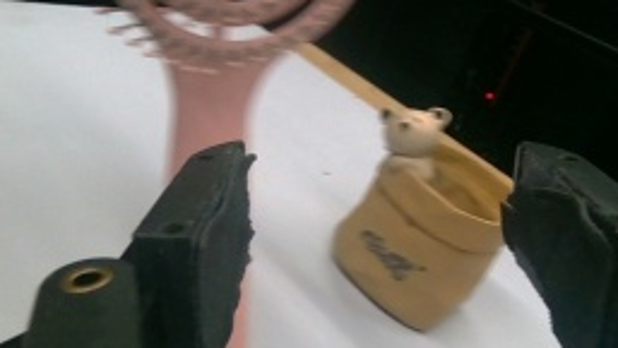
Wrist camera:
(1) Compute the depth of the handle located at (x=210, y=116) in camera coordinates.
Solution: 15.3 centimetres.
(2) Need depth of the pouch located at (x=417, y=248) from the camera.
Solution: 25.6 centimetres.
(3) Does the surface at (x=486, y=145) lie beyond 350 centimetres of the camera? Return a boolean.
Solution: False
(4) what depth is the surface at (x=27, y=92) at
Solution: 35.2 centimetres.
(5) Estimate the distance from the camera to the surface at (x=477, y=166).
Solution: 29.6 centimetres.
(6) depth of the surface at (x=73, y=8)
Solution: 49.3 centimetres.
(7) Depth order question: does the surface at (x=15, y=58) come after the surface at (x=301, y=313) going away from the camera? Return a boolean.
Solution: True
